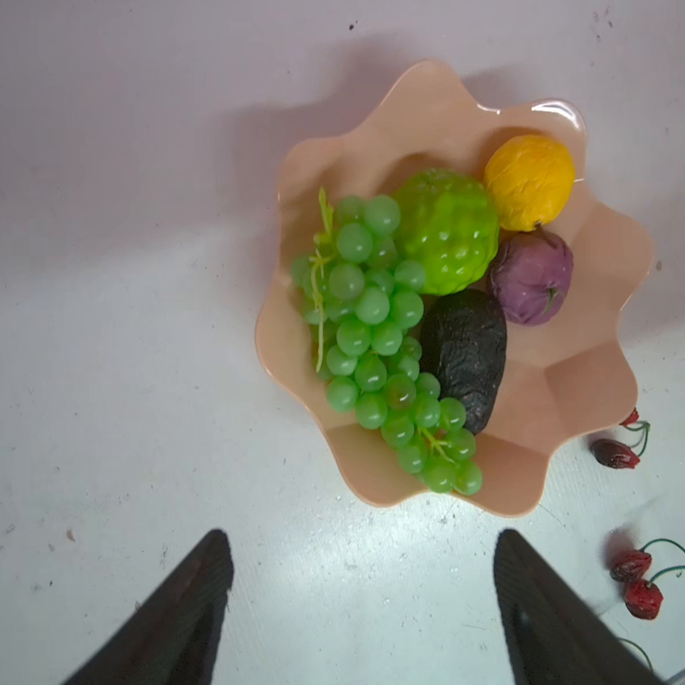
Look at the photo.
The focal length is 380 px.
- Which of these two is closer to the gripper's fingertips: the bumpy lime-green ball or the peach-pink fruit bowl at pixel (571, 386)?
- The bumpy lime-green ball.
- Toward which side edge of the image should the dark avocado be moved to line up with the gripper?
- Left.
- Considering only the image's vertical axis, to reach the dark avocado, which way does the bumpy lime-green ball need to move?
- Down.
